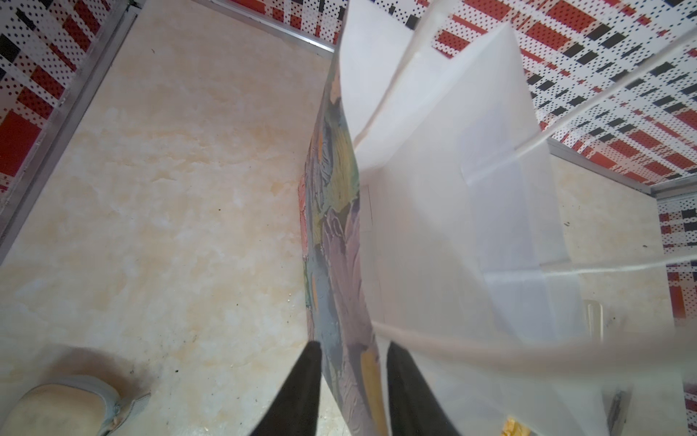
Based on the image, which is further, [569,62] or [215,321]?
[569,62]

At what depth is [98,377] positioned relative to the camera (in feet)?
0.852

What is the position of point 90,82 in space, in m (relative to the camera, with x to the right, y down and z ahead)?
(-0.352, -0.166, 0.326)

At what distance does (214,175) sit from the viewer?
0.332 m

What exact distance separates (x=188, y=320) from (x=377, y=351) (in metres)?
0.303

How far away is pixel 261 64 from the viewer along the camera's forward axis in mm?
384

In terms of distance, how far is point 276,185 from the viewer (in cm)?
35.2

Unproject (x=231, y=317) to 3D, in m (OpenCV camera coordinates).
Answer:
(-0.152, 0.119, 0.305)

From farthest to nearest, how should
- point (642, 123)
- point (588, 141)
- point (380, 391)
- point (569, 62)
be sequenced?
point (588, 141) → point (642, 123) → point (569, 62) → point (380, 391)

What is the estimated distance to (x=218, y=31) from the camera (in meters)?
0.375

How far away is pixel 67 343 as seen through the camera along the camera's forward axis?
10.18 inches

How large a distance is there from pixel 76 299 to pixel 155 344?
0.308ft

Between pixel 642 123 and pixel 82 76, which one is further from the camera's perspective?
pixel 642 123

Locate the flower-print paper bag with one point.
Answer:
[331, 226]

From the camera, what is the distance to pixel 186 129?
334 millimetres

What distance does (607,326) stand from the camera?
471 millimetres

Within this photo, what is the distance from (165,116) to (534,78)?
617 millimetres

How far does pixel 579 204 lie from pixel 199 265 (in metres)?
0.709
